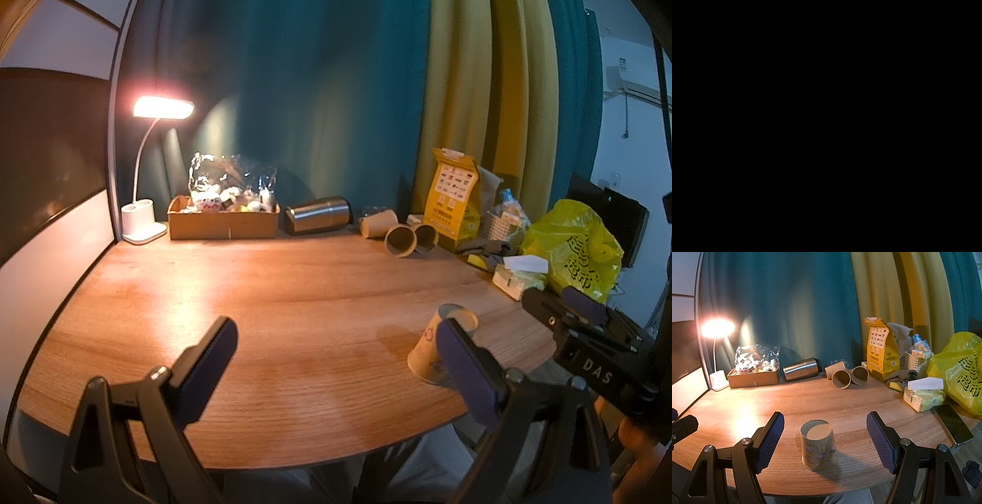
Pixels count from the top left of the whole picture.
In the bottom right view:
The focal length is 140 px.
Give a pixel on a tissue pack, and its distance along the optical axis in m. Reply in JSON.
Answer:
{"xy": [923, 395], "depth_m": 0.334}

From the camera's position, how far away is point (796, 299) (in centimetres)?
58.6

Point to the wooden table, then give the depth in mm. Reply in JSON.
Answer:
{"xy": [804, 402], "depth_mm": 462}

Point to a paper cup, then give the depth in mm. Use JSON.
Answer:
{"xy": [819, 448], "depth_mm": 205}

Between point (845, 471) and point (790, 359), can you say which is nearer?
point (845, 471)

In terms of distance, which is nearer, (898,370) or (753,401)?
(753,401)

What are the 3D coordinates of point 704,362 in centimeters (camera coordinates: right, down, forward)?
(-62.4, -7.6, 51.9)

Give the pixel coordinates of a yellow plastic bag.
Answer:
[969, 371]

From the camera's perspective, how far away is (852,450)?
26.4cm

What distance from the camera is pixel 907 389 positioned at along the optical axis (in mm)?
384

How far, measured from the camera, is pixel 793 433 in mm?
324

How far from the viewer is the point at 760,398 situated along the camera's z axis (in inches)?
19.45

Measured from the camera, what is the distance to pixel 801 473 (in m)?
0.217

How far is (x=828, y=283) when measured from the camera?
57.2 centimetres

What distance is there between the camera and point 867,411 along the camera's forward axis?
391 mm

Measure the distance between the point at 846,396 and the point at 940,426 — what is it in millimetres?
322

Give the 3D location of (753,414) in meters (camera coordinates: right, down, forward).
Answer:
(-0.230, 0.117, 0.392)

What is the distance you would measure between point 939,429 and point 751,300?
86.8cm

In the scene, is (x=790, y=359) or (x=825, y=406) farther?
(x=790, y=359)

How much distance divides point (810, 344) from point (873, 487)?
2.095ft

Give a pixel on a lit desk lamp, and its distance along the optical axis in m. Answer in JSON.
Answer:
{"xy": [717, 331], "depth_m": 0.489}

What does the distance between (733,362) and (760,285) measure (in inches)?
16.22

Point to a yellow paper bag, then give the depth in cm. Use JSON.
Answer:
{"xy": [882, 354], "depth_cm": 51.5}
